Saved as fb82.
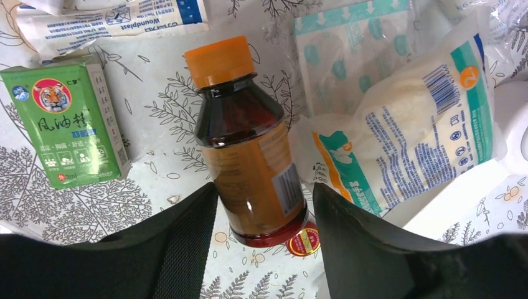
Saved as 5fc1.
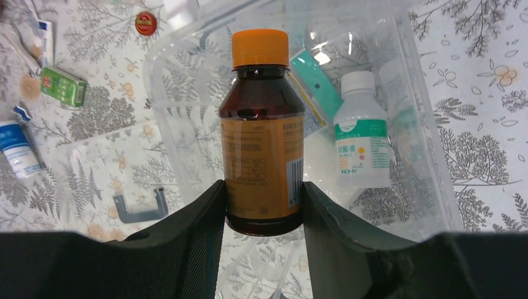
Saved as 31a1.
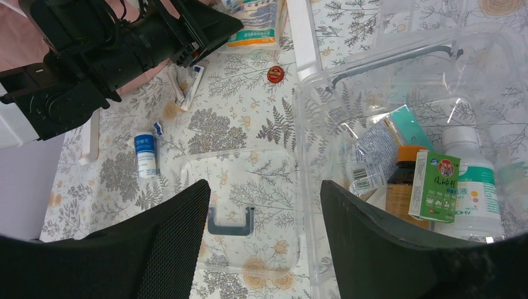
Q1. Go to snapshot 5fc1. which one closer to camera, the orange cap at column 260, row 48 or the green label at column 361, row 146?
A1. orange cap

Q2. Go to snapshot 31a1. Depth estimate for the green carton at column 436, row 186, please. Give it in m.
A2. 0.224

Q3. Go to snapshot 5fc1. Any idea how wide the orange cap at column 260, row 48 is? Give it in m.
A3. 0.015

